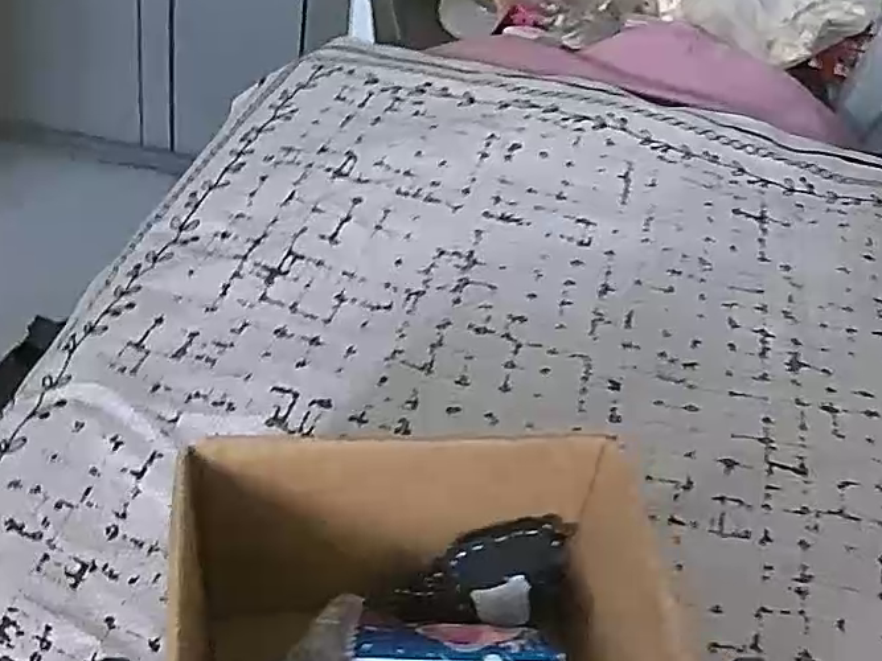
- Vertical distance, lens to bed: 32.3 cm.
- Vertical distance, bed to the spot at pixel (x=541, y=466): 7.4 cm.
